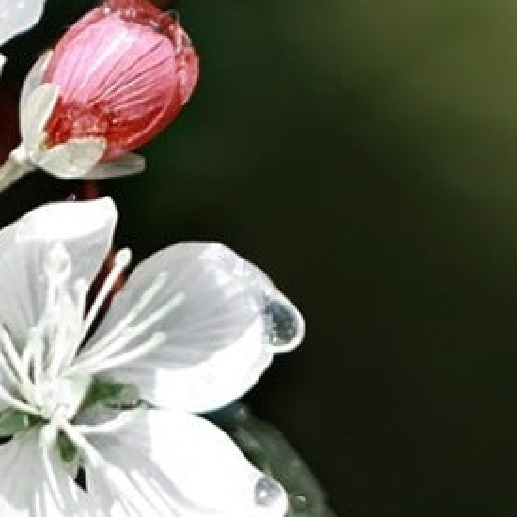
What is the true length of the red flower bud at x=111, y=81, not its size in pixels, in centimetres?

1.5

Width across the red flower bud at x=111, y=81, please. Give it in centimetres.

1.1

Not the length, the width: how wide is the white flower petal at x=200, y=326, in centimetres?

1.3

